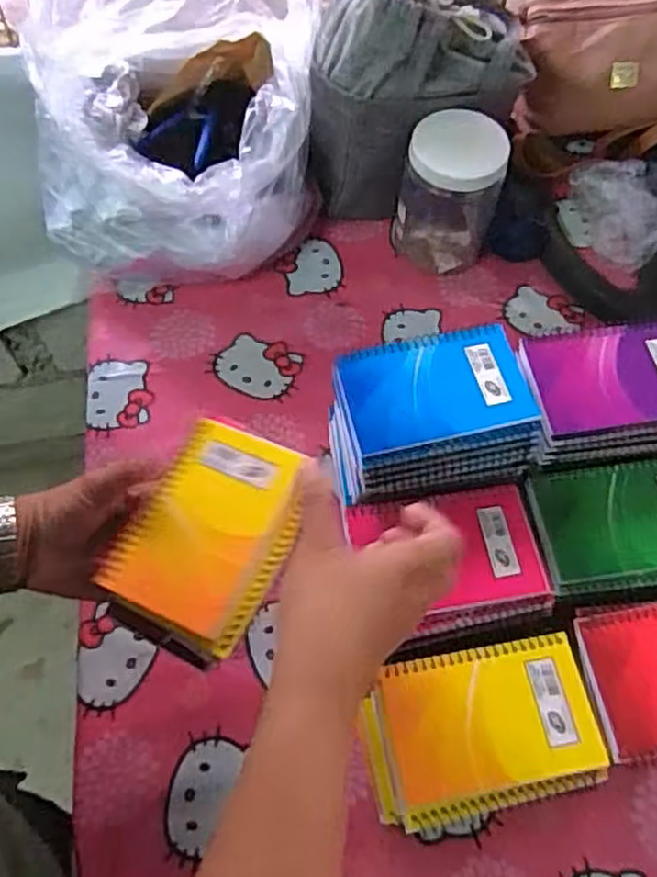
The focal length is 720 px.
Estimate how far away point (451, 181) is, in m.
0.739
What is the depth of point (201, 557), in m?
0.456
